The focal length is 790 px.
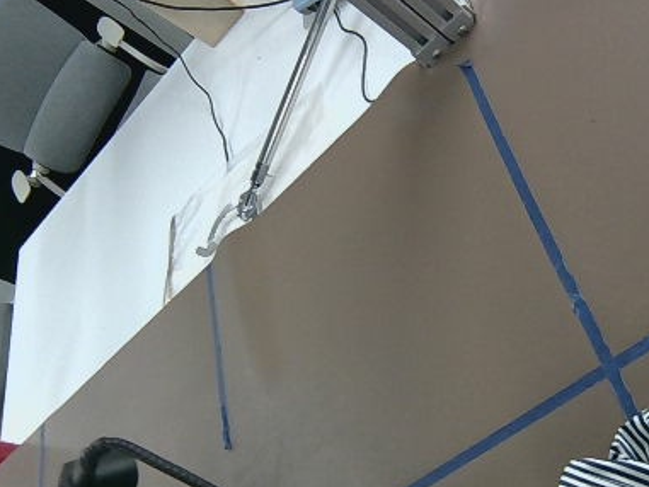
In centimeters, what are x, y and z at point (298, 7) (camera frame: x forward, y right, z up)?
(124.7, -3.7, 36.2)

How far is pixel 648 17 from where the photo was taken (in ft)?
1.965

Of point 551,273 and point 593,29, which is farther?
point 593,29

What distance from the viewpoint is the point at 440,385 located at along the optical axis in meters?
0.619

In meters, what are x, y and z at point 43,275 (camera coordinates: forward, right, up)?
(1.747, -0.599, -0.070)

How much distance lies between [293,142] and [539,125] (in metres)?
0.546

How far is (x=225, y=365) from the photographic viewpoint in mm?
863

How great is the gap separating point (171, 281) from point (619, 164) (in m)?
0.849

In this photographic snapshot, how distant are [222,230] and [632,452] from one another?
82.2cm

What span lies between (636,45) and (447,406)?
315 mm

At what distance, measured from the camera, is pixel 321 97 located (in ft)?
3.700

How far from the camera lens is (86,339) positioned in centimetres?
145.0

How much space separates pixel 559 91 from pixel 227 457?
1.567 ft

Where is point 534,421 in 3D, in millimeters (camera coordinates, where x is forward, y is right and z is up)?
(540, 148, -126)

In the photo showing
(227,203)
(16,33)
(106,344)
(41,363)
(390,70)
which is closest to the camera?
(390,70)

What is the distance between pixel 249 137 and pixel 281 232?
0.410m

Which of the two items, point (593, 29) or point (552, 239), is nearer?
point (552, 239)

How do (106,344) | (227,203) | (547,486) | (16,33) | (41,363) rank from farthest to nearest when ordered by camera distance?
(16,33) → (41,363) → (106,344) → (227,203) → (547,486)

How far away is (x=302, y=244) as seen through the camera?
2.748ft

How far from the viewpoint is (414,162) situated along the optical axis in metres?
0.746

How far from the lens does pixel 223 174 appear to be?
1.273m

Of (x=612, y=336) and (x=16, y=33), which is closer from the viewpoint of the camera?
(x=612, y=336)

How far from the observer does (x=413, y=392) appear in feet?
2.098
